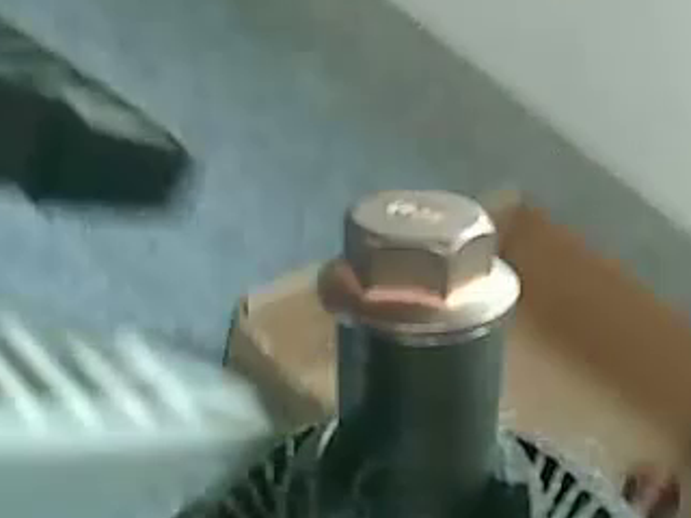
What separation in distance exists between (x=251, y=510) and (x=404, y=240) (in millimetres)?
34

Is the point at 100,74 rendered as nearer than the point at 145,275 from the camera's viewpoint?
No

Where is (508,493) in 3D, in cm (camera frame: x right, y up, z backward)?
(1.7, -2.4, -9.9)

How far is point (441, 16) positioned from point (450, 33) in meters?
0.013

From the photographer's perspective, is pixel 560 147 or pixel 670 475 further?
pixel 560 147

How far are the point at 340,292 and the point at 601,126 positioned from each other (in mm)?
487

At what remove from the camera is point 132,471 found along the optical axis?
0.295 ft

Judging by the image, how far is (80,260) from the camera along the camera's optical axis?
38.5 centimetres

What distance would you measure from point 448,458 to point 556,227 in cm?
30.9

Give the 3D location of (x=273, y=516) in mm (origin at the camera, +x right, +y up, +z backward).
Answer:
(-7, -25, -98)

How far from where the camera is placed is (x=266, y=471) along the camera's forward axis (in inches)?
4.07

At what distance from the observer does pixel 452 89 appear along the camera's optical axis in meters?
0.579

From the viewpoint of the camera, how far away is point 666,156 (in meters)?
0.517

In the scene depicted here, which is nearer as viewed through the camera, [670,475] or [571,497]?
[571,497]

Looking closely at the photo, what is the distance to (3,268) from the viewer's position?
0.371 metres

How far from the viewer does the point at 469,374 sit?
0.089 m

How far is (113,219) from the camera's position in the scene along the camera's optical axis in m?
0.408

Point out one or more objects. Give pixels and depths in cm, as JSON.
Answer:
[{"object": "copper bolt", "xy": [419, 262], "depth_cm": 8.3}, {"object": "dark sleeve", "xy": [415, 456], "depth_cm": 9.3}]
